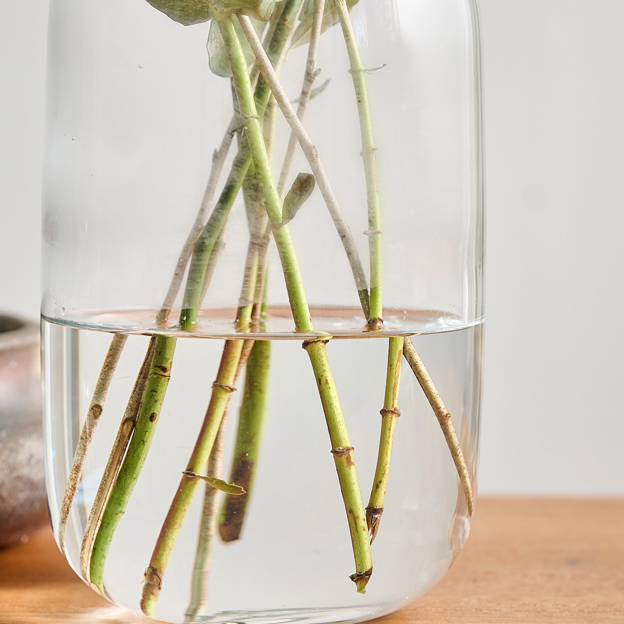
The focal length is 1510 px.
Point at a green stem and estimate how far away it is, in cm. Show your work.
Pixel: (301, 313)
Endpoints: (229, 19), (365, 585)
Size in pixels = √((365 - 229)² + (585 - 19)²) = 582 px
True size ≈ 19.5 cm
Distance from the camera = focal length · true size / size in pixels = 1510 · 19.5 / 582 = 50.6 cm
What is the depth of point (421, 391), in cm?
52.1
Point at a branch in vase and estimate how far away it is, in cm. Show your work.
Pixel: (115, 460)
Endpoints: (82, 576), (154, 337)
Size in pixels = √((154 - 82)² + (576 - 337)²) = 250 px
True size ≈ 8.6 cm
Distance from the camera = focal length · true size / size in pixels = 1510 · 8.6 / 250 = 51.9 cm
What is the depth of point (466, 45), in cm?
55.5
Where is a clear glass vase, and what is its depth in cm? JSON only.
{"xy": [260, 254], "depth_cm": 51.6}
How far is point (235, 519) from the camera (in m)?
0.50
